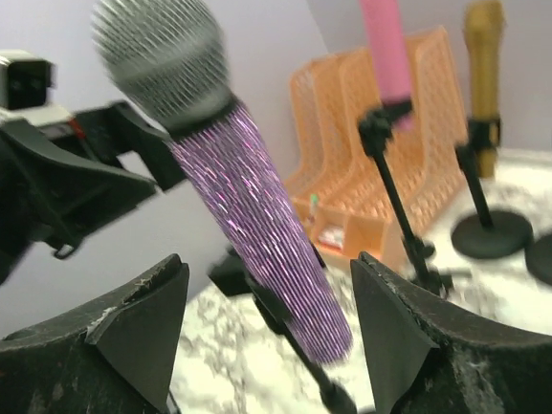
Q: What's the z-distance of the spot at pixel [372, 230] from the camera? Tell me briefly.
A: Estimated at 62.4 cm.
Q: Less than 100 cm between the lens and the gold microphone @ [483, 71]? Yes or no?
A: Yes
Q: Does the spot at pixel [296, 238] appear closer to the camera than the spot at pixel [518, 16] in this picture? Yes or no?
A: Yes
Q: Work out how far the spot at pixel [372, 230] is from the gold microphone @ [483, 71]. Tell me briefly.
A: Best guess: 28.2 cm.
